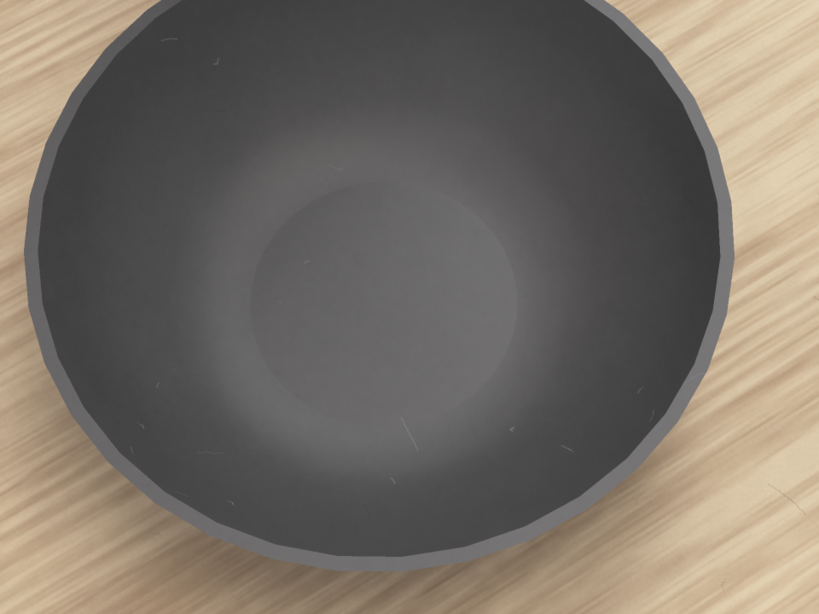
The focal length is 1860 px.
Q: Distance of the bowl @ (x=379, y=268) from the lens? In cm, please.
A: 43.7 centimeters from the camera.
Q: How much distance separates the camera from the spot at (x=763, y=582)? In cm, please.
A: Close to 41.0 centimeters.
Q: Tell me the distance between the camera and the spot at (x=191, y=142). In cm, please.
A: I'd estimate 43.5 centimeters.
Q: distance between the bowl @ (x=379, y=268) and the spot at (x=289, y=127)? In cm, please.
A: About 4.1 centimeters.
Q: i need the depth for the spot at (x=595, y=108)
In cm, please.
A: The camera is 42.9 centimeters from the spot at (x=595, y=108).
